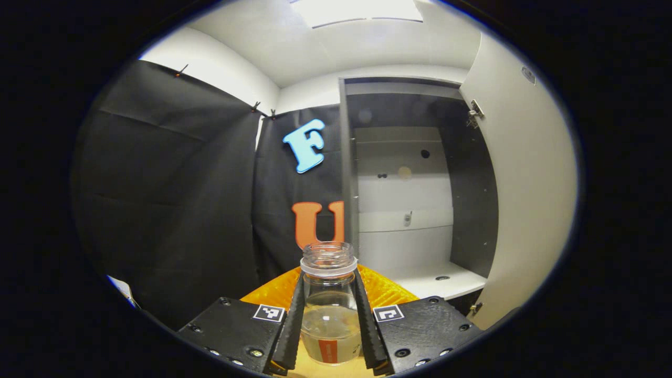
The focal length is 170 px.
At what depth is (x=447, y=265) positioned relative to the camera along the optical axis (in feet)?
1.376

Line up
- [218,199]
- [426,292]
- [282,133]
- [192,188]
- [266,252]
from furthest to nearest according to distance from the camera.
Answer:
[282,133], [266,252], [218,199], [192,188], [426,292]

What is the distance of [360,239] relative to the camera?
0.518 metres

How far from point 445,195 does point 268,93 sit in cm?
184.4

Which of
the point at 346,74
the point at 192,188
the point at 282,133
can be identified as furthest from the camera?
the point at 346,74

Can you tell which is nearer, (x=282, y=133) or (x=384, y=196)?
(x=384, y=196)

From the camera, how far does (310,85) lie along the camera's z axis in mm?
1423

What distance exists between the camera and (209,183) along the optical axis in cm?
60.9

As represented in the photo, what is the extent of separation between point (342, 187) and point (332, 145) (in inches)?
10.67

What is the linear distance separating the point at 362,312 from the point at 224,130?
960 mm

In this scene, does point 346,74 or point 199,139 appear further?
point 346,74

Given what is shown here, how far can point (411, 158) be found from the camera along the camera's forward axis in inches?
21.19

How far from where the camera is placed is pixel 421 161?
528 mm

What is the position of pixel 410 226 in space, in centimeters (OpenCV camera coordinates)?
(24.4, 13.1, 49.1)

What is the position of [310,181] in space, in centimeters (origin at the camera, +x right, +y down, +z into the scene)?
(-12.6, -5.3, 82.5)

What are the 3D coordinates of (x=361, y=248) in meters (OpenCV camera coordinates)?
(0.085, 0.216, 0.512)

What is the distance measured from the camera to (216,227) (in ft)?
1.999

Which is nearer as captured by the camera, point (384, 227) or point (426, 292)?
point (426, 292)

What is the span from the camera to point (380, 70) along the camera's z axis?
126.6 cm

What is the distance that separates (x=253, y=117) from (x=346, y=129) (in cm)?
85.3

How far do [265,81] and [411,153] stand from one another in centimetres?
176.9

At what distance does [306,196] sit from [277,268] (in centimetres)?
45.8

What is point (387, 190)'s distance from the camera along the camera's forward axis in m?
0.532
